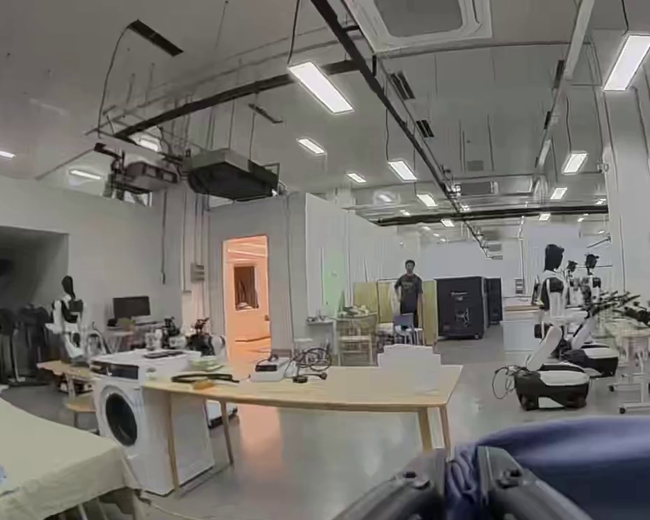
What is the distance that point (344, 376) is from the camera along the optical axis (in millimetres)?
2106

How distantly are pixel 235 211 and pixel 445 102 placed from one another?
4602 millimetres

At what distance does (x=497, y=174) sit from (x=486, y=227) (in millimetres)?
1212

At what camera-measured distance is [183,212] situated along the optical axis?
7542 mm

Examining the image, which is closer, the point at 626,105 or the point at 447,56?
the point at 626,105

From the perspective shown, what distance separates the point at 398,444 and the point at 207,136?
6.594 metres

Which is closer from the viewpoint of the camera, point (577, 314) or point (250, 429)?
point (577, 314)

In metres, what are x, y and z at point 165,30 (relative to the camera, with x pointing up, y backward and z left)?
(3.486, -5.425, 2.750)

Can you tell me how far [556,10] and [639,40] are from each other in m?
2.403

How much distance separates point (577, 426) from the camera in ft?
0.374

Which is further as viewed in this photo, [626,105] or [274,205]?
[274,205]

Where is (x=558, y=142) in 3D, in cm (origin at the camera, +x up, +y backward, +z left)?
(228.6, -619.7, -416.1)

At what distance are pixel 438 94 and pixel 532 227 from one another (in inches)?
125.03

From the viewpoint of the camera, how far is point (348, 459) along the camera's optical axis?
270.0 centimetres

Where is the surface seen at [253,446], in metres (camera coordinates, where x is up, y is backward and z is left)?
(-1.509, -3.092, 0.675)

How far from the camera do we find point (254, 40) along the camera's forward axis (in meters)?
5.644

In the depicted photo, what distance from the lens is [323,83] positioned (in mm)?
4054

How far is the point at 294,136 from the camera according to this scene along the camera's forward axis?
25.739 feet

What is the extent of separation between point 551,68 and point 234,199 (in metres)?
6.206

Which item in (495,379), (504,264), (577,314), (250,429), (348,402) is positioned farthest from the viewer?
(504,264)

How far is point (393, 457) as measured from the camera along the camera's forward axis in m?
2.655

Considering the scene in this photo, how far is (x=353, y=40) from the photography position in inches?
155.37

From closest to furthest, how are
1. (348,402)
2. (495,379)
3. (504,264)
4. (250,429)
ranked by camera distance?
(348,402) → (250,429) → (495,379) → (504,264)
